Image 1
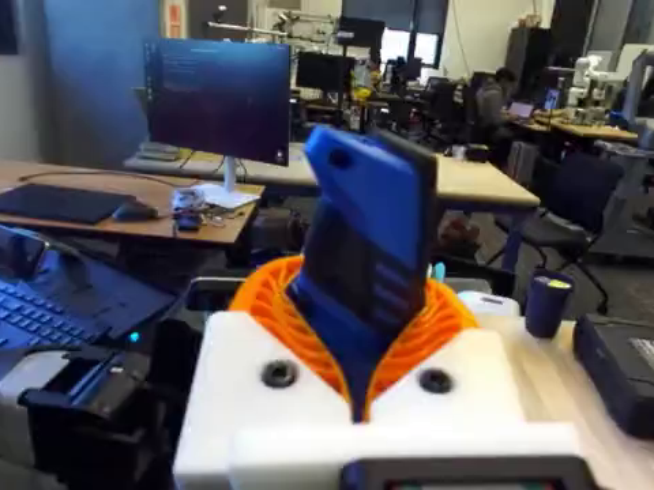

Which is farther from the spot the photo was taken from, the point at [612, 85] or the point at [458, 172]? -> point at [612, 85]
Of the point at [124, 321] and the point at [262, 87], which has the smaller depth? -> point at [124, 321]
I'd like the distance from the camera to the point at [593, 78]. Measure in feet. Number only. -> 14.4
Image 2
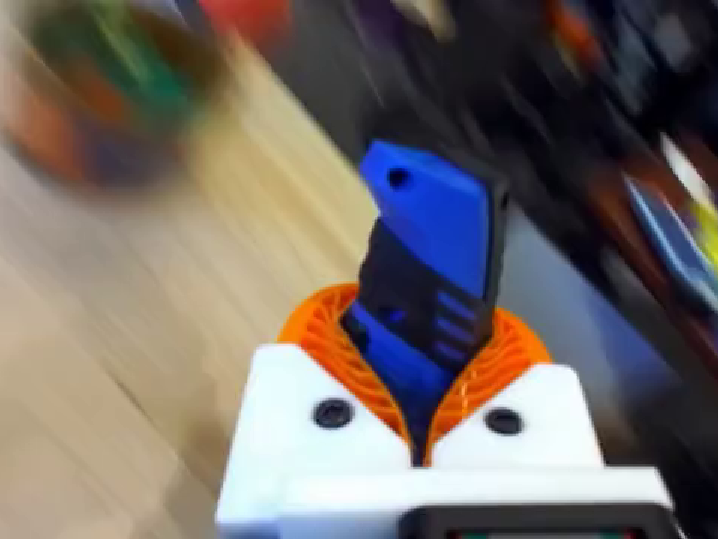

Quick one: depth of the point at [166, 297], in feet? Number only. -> 1.3
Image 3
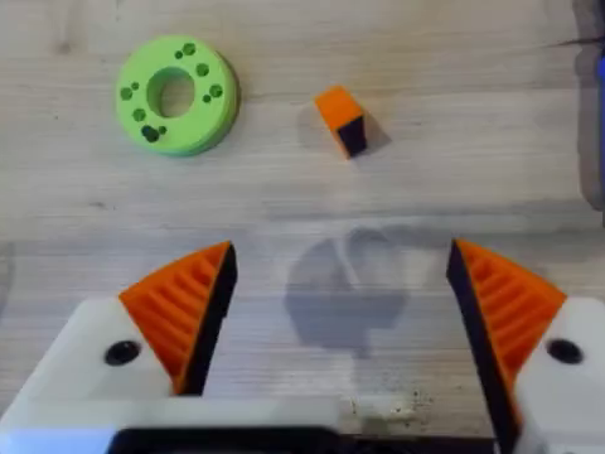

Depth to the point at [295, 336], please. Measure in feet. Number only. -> 1.1
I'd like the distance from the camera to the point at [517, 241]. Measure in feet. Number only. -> 1.1
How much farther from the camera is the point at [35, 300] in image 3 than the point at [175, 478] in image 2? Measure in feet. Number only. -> 0.2
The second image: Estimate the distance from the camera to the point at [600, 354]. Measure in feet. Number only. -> 4.6
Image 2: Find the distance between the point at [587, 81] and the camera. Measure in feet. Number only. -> 6.8
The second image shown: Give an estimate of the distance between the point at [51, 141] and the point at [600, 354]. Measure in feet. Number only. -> 4.5
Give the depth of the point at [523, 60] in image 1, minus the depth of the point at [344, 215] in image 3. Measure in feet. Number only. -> 15.8
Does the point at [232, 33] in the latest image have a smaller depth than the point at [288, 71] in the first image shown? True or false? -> true
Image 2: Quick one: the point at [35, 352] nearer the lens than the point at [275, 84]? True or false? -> true
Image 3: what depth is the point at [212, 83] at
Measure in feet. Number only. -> 1.1
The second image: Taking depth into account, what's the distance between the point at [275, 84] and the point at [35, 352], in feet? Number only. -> 1.2
